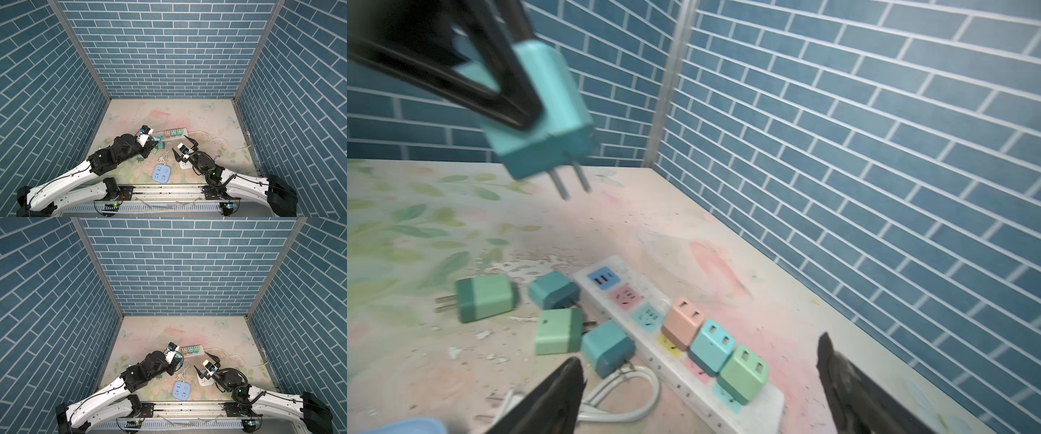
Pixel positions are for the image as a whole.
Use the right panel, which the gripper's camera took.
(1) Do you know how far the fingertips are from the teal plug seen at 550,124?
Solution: 11.3 cm
